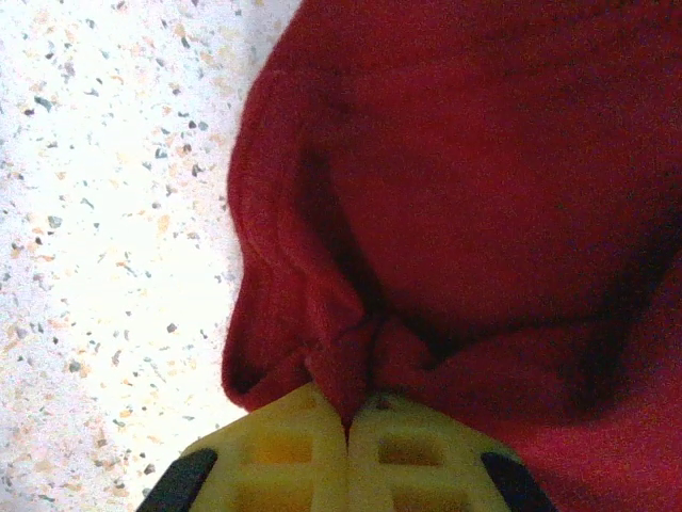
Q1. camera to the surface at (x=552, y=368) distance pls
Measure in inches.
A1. 3.5 inches

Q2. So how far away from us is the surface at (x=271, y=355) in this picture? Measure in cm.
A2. 9.3 centimetres

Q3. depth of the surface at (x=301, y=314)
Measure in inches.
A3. 3.5 inches

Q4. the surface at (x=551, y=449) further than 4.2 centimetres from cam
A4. yes

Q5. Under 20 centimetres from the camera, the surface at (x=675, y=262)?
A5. yes

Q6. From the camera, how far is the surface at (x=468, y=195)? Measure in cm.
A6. 8.7 centimetres

